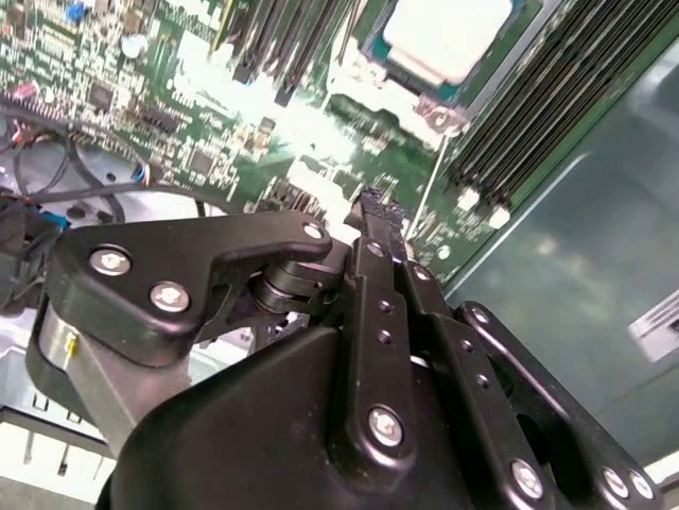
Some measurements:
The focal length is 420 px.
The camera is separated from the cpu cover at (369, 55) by 19.0cm.
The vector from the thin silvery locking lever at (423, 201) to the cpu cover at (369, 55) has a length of 8.2cm.
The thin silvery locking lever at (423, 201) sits 23.5cm from the camera.
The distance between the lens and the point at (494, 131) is 20.9cm.
